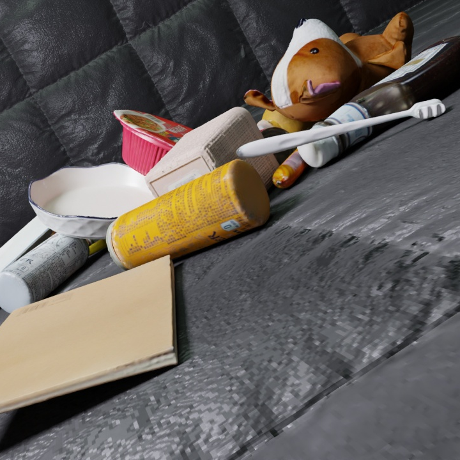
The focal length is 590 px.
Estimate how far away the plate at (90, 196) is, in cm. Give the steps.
Edge pixels: (32, 207), (153, 196)
Real size parallel to the image plane ≈ 17.1 cm
Size in pixels = √((153 − 32)² + (207 − 196)²) = 121 px
Distance = focal length × real size / size in pixels = 590 × 17.1 / 121 = 83.4 cm
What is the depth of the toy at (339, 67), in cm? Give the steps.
Edge pixels: (259, 107), (403, 12)
Real size parallel to the image plane ≈ 20.0 cm
Size in pixels = √((403 − 259)² + (107 − 12)²) = 173 px
Distance = focal length × real size / size in pixels = 590 × 20.0 / 173 = 68.2 cm
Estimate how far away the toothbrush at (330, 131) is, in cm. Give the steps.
Edge pixels: (236, 152), (445, 106)
Real size parallel to the image plane ≈ 19.0 cm
Size in pixels = √((445 − 236)² + (152 − 106)²) = 214 px
Distance = focal length × real size / size in pixels = 590 × 19.0 / 214 = 52.4 cm
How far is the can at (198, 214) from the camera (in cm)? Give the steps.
Edge pixels: (112, 258), (264, 183)
Real size parallel to the image plane ≈ 14.9 cm
Size in pixels = √((264 − 112)² + (258 − 183)²) = 169 px
Distance = focal length × real size / size in pixels = 590 × 14.9 / 169 = 52.0 cm
